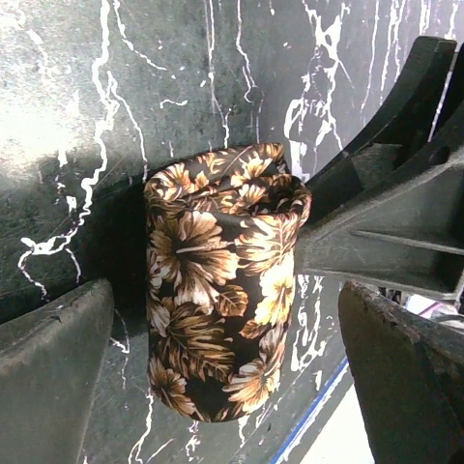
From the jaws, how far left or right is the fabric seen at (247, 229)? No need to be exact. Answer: right by 7 mm
